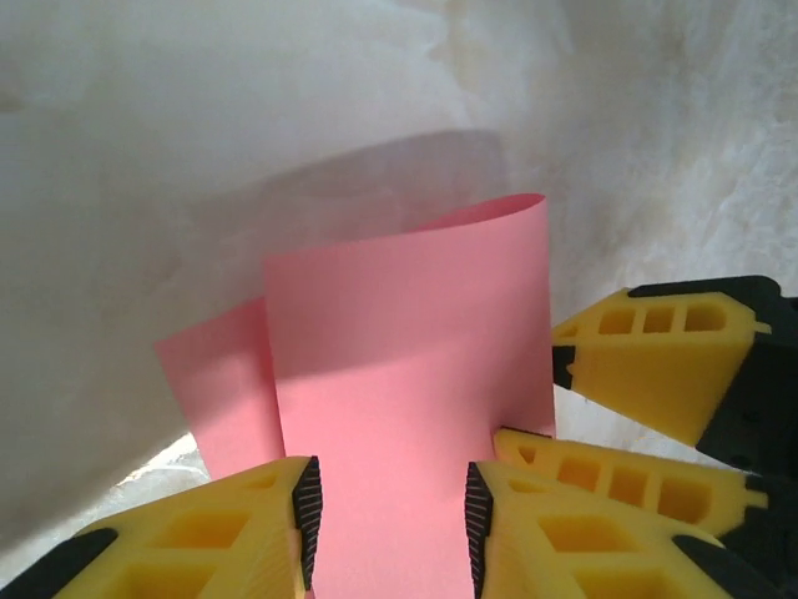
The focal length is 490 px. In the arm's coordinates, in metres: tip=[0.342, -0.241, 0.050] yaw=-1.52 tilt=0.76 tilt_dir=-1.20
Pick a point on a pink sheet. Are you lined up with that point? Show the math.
Pink sheet: pixel (408, 342)
Where the gripper would land if lowered vertically: (313, 429)
Offset right in the image ≈ 0.024 m
Offset up in the image ≈ 0.018 m
Image right, in the arm's axes = (cos(yaw), sin(yaw)) = (cos(-1.52), sin(-1.52)) = (0.051, -0.999)
Image up, in the arm's axes = (-sin(yaw), cos(yaw)) = (0.999, 0.051)
Move = offset right · image right + offset up · image up = 0.024 · (0.051, -0.999) + 0.018 · (0.999, 0.051) = (0.019, -0.023) m
Target = tip + move = (0.342, -0.241) + (0.019, -0.023) = (0.361, -0.264) m
Distance to move = √(0.019² + (-0.023)²) = 0.030 m
Lined up (within 0.02 m)? 0.030 ≥ 0.02, so no
